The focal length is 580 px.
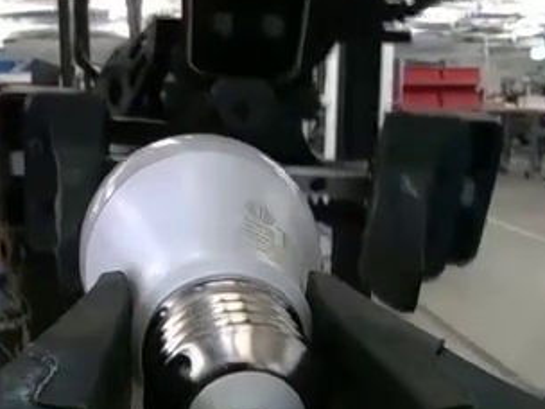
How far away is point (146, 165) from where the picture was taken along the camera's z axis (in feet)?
0.389

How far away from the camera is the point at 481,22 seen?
531.5cm

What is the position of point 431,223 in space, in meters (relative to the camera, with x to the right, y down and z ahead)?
(0.050, 0.006, 0.199)

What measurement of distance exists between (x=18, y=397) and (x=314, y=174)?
0.554 ft

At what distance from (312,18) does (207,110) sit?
0.051 metres

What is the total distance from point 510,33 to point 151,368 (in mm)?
5849

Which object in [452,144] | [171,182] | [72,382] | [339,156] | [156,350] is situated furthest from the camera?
[339,156]

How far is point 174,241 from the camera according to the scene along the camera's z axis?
103mm

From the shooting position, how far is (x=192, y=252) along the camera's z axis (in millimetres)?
101

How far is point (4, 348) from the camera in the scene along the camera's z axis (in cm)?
219.7

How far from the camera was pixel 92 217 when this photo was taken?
120 millimetres

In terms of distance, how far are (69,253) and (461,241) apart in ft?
0.447

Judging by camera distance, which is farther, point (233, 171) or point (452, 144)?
point (452, 144)

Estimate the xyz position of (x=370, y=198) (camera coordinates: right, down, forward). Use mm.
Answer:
(30, -2, 195)

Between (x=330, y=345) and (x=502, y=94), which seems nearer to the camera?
(x=330, y=345)

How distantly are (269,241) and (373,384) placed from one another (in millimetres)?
37

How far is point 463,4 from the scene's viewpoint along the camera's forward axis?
17.278 ft

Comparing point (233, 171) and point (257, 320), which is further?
point (233, 171)

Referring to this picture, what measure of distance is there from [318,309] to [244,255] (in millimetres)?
15

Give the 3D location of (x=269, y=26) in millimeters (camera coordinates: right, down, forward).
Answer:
(-2, -65, 215)

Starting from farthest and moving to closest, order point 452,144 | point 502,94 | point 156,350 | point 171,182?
point 502,94 → point 452,144 → point 171,182 → point 156,350

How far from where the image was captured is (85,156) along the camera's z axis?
184 mm

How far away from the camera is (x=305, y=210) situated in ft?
0.404
